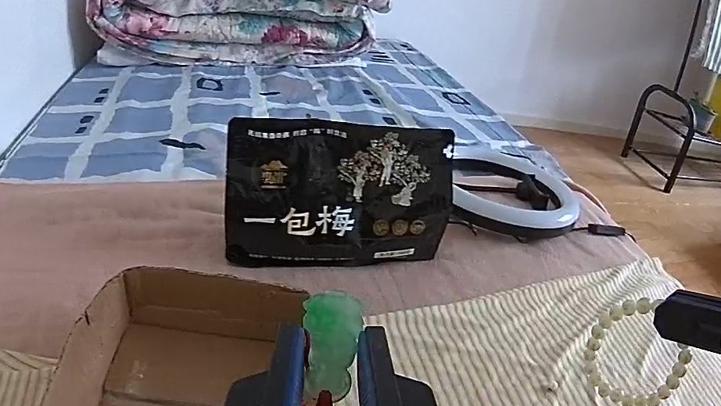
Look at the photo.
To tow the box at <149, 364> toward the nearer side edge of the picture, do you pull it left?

Yes.

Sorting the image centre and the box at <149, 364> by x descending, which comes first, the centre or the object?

The centre.

